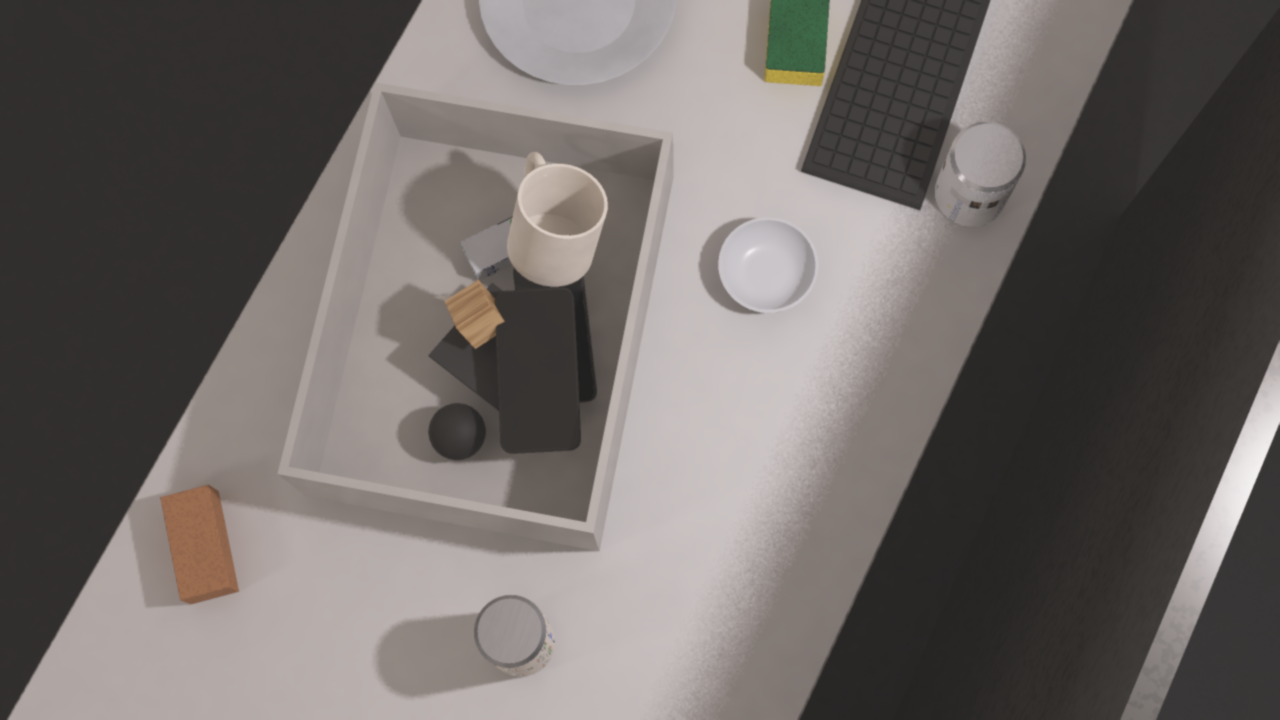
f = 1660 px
the spot at pixel (1214, 152) depth ... 1.87 metres
the cube near (474, 313) z-depth ... 1.60 metres
Euclidean distance the spot at pixel (383, 269) to the mug near (557, 212) ... 0.20 metres
distance between the can near (514, 635) and the box near (199, 544) ... 0.34 metres
distance between the cube near (474, 313) and the spot at pixel (505, 464) ... 0.17 metres
